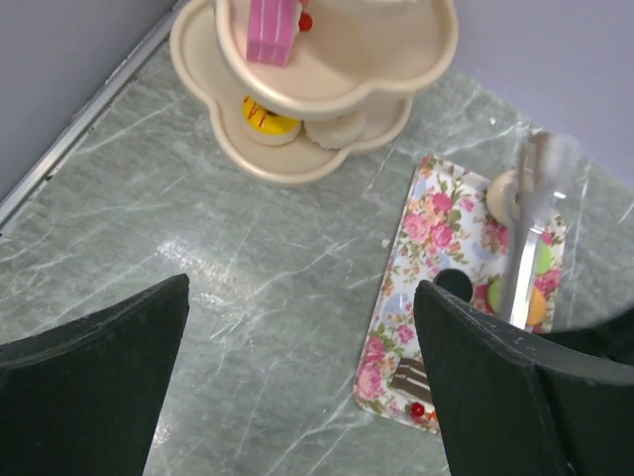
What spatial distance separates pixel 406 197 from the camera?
459 millimetres

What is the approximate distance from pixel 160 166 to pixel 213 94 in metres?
0.10

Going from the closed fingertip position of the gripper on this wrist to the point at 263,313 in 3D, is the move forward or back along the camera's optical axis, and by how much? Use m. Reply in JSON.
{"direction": "forward", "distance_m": 0.245}

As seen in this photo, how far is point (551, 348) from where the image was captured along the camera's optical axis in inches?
3.32

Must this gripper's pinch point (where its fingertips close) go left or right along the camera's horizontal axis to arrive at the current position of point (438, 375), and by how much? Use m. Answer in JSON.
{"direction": "right", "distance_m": 0.043}

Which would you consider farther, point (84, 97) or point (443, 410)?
point (84, 97)

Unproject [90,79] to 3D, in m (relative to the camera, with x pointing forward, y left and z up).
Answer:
(0.420, 0.247, 0.176)

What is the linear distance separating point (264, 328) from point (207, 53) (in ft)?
1.01

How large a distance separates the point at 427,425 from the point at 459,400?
1.107 ft

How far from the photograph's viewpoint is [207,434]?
14.14 inches

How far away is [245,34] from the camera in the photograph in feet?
0.99

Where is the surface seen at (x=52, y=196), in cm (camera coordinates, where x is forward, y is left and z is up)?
(37.2, 25.5, 4.2)

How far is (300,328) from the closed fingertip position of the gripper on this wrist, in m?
0.26

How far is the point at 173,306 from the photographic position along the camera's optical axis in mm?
134

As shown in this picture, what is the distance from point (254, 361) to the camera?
1.254 feet

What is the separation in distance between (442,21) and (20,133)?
406mm

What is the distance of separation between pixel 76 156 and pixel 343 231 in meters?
0.28

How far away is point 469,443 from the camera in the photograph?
95 mm

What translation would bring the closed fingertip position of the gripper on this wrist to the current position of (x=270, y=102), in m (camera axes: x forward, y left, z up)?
(0.147, 0.028, 0.123)

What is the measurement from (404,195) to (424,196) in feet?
0.08

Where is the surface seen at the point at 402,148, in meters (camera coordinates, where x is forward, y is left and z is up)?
(0.473, -0.106, 0.113)

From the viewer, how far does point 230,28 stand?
11.61 inches

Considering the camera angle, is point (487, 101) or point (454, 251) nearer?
point (454, 251)

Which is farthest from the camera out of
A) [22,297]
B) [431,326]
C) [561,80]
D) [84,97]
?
[561,80]

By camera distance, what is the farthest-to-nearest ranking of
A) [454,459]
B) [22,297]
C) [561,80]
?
[561,80], [22,297], [454,459]

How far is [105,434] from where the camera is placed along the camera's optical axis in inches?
3.63

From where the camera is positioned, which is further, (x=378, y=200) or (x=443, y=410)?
(x=378, y=200)
